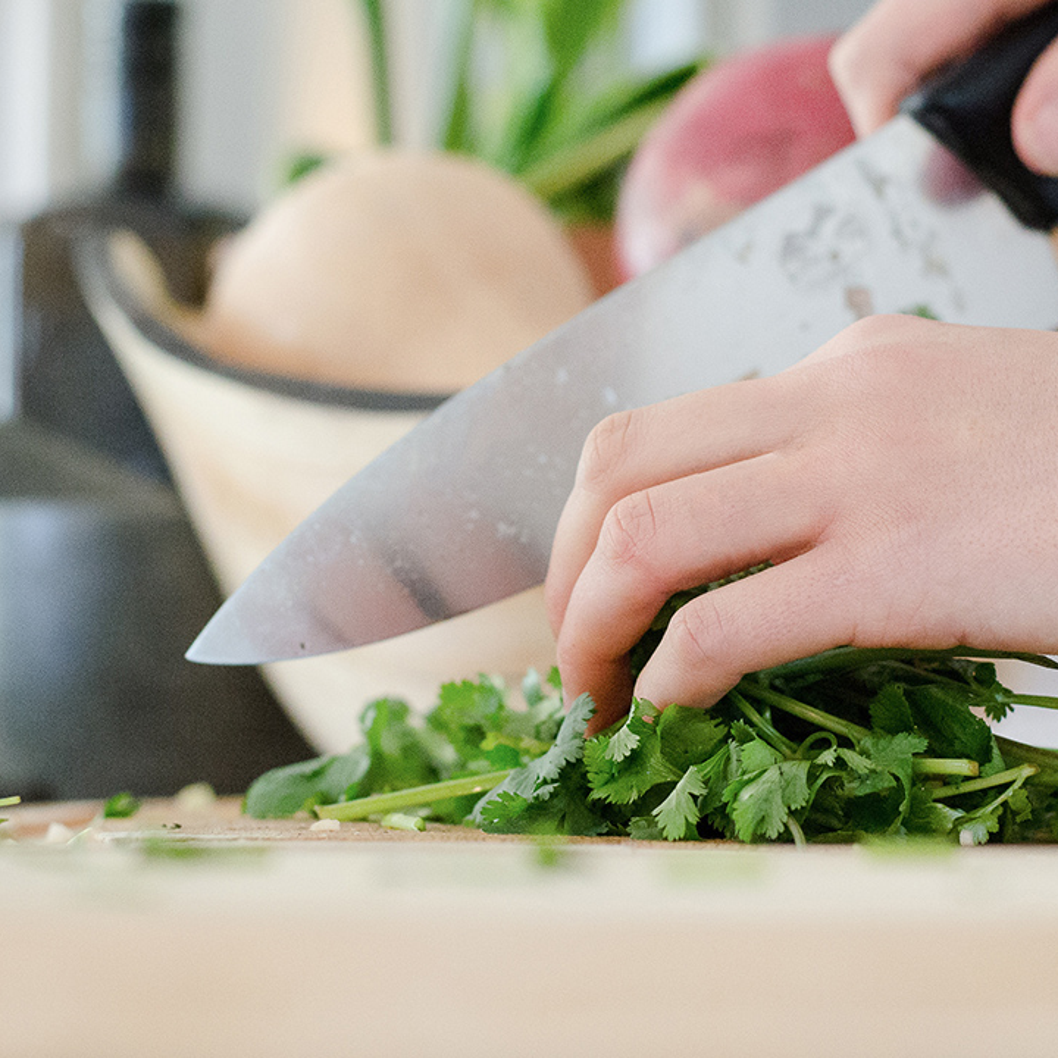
The green herb pile near (797,764) — depth, in centimetres?
Answer: 34.3 cm
In this image, which is closer: the wooden bowl or the surface at (689,322)?
Answer: the surface at (689,322)
How far off is the surface at (1021,623) from whoever took this picture, in centimetres?
Answer: 35.0 cm
Can you tell how far the surface at (803,560) is from the camera, in centimetres?
Answer: 34.8 cm
Estimate depth: the surface at (428,340). Report lengths in centimetres.
Answer: 59.8 cm
Can you measure the surface at (803,560) to the green herb pile near (797,764), in centimetres?
Answer: 3.7 cm
